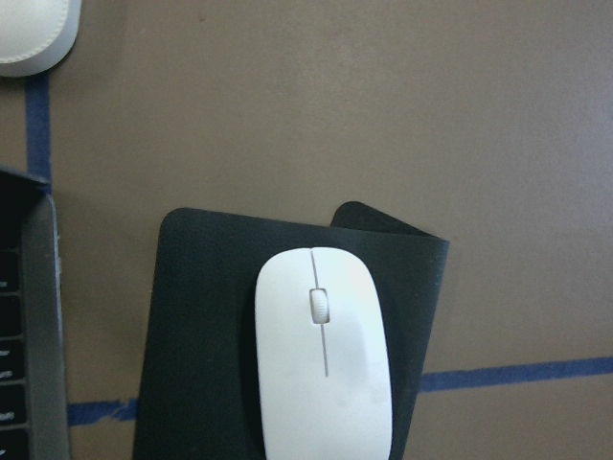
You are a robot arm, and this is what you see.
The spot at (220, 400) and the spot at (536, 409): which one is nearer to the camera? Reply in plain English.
Out of the spot at (220, 400) and the spot at (536, 409), closest to the camera is the spot at (220, 400).
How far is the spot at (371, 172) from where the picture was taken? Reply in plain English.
Relative to the camera, the spot at (371, 172) sits at a depth of 22.9 cm.
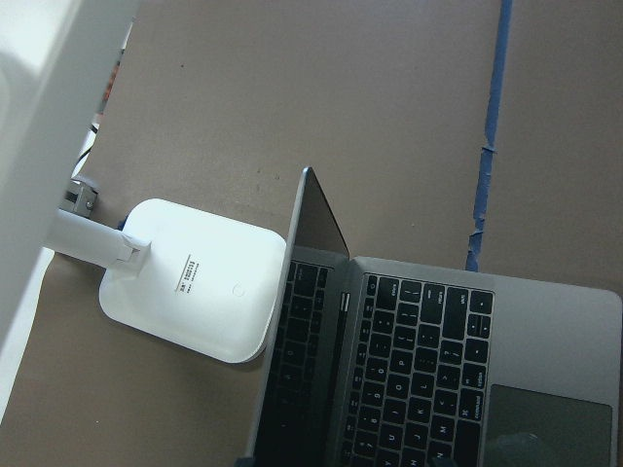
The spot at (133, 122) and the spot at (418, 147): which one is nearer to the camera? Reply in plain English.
Out of the spot at (133, 122) and the spot at (418, 147), closest to the camera is the spot at (418, 147).
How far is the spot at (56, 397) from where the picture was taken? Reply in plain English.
Relative to the camera, the spot at (56, 397) sits at a depth of 42.4 cm.
